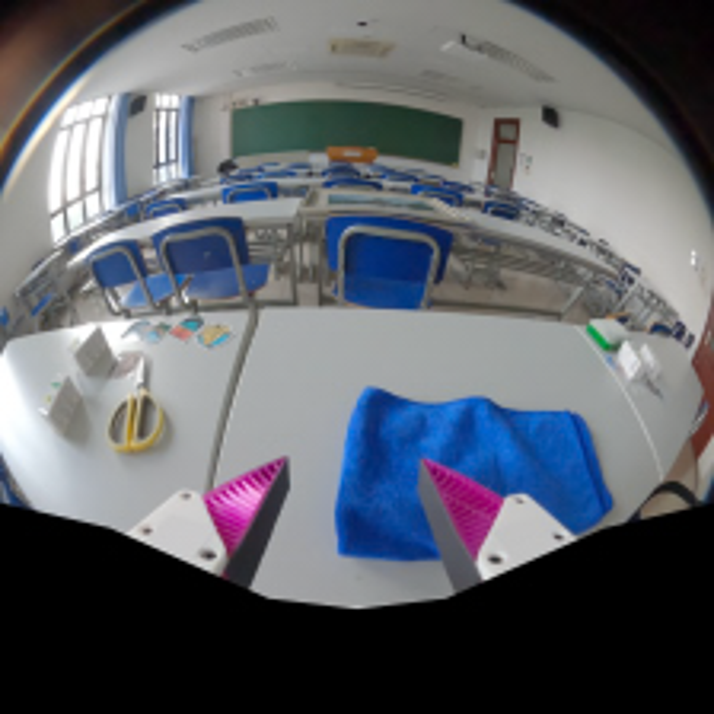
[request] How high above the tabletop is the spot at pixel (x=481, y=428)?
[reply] approximately 1.8 cm
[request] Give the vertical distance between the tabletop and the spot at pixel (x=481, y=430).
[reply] approximately 1.7 cm
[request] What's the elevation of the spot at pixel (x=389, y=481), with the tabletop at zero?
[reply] approximately 1.8 cm
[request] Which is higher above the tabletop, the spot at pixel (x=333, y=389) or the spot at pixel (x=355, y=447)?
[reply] the spot at pixel (x=355, y=447)
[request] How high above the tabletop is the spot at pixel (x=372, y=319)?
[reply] approximately 0.0 cm
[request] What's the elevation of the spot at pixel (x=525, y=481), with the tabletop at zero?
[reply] approximately 2.0 cm
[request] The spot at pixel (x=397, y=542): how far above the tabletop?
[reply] approximately 1.6 cm
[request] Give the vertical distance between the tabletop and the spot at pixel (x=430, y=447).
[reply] approximately 1.6 cm
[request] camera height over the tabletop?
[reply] approximately 22.3 cm
